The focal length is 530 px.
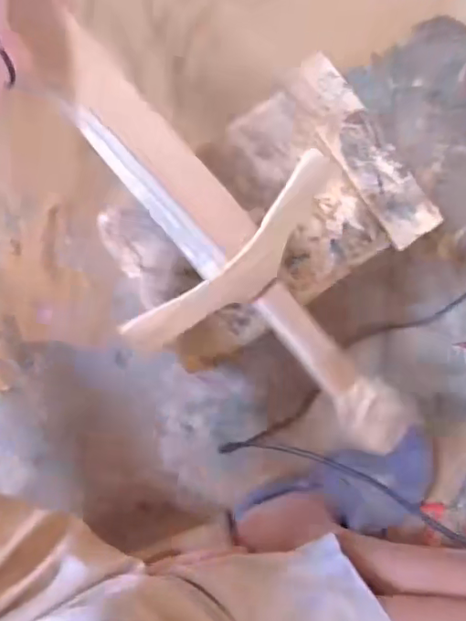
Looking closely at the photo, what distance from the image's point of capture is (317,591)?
1.516 ft

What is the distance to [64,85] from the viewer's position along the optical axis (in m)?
0.389

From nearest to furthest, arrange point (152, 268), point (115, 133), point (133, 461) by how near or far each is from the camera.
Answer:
point (115, 133)
point (152, 268)
point (133, 461)

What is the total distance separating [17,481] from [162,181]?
506 mm

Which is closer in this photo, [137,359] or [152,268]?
[152,268]

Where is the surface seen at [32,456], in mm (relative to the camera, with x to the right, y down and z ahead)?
(-276, 200, 722)

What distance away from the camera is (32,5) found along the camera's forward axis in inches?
14.67

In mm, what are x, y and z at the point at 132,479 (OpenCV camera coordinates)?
(-138, 231, 720)

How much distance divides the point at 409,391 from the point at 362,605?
34.8cm

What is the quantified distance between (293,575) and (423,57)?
0.695 m

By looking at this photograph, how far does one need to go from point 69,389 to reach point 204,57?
503 mm

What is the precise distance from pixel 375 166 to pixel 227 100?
0.914 ft

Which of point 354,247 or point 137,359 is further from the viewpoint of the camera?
point 137,359

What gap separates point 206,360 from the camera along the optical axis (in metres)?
0.569

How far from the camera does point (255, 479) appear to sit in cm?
70.7

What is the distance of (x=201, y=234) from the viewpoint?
1.418ft

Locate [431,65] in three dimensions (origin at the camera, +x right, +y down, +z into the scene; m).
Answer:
(0.285, -0.352, 0.754)

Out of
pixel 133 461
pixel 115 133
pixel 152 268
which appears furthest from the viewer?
pixel 133 461

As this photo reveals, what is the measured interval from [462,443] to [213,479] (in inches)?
13.54

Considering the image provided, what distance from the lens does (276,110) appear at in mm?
587

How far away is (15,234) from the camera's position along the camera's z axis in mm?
756

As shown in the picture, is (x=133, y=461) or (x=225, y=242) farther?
(x=133, y=461)

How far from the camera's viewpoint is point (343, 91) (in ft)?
1.912
